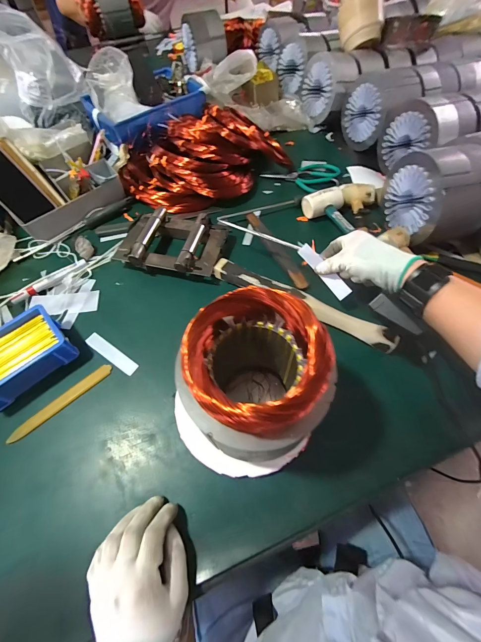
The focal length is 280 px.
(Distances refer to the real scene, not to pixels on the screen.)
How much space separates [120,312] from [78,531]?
323 mm

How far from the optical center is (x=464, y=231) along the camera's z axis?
53.1 cm

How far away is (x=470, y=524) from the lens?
934 mm

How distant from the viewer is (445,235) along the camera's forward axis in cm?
55.1

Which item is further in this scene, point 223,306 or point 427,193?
point 427,193

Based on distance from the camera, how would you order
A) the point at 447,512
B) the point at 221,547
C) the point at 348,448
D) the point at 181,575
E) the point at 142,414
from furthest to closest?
the point at 447,512 → the point at 142,414 → the point at 348,448 → the point at 221,547 → the point at 181,575

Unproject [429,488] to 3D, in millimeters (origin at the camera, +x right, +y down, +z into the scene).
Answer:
(682, 603, 1010)

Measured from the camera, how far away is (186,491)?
36.4 centimetres

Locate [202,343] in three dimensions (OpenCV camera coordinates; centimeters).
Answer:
(-3.5, 2.1, 26.2)

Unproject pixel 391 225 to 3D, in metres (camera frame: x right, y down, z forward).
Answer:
(0.304, -0.191, 0.564)

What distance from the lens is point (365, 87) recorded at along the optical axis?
26.45 inches

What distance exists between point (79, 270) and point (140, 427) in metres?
0.35

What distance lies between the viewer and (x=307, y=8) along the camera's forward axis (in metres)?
1.06

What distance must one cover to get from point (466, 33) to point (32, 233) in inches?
51.80

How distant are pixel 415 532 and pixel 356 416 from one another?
0.29m

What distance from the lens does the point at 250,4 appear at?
4.612 ft

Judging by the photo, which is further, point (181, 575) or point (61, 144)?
point (61, 144)

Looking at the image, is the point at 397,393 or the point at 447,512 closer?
the point at 397,393

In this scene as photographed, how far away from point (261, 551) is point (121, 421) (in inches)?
9.90

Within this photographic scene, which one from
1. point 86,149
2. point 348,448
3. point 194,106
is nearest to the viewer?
point 348,448

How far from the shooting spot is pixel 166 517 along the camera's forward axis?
1.052 feet

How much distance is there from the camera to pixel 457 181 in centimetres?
50.7

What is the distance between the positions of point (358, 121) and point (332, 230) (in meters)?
0.39
